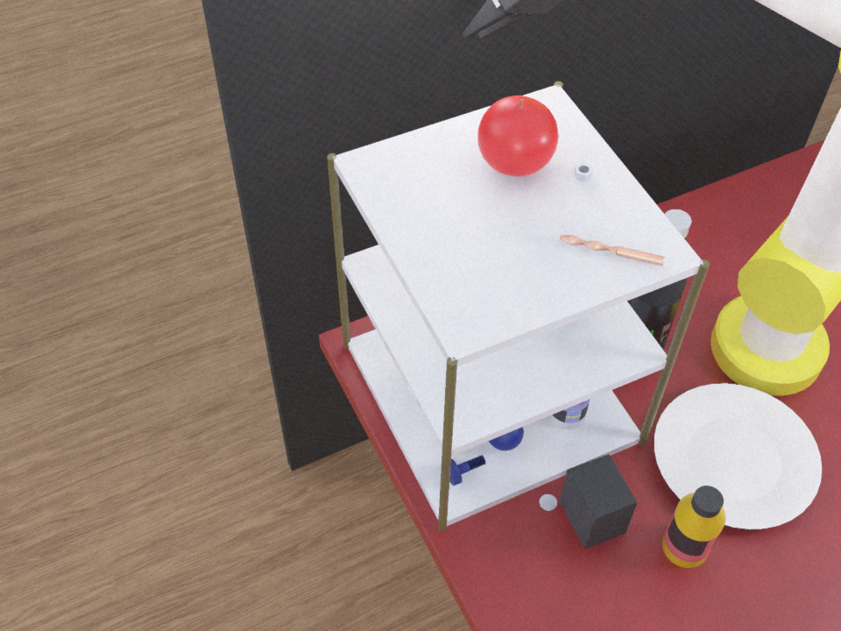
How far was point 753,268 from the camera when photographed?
1.162 metres

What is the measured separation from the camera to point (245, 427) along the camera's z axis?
2.107 metres

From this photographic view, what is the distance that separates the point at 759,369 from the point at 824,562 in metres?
0.234

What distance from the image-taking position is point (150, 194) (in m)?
2.483

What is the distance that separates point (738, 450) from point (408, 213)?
50.8cm

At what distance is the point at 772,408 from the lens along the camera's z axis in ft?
4.107

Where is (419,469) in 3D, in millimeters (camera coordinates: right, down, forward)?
(-1, 175, 1202)

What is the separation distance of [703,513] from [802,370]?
0.954ft

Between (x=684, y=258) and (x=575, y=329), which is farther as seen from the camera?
(x=575, y=329)

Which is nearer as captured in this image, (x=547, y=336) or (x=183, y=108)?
(x=547, y=336)

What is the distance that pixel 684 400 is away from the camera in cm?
125.6

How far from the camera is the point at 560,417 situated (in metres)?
1.219

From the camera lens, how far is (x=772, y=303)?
3.860ft

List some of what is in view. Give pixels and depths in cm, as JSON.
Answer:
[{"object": "bottle", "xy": [695, 527], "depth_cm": 108.2}, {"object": "nut", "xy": [585, 169], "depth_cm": 104.4}]

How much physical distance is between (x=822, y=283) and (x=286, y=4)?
677 millimetres

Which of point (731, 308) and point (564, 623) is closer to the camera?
point (564, 623)

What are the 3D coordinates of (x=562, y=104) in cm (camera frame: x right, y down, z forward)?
(14.9, -22.0, 110.5)

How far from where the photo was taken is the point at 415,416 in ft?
4.080
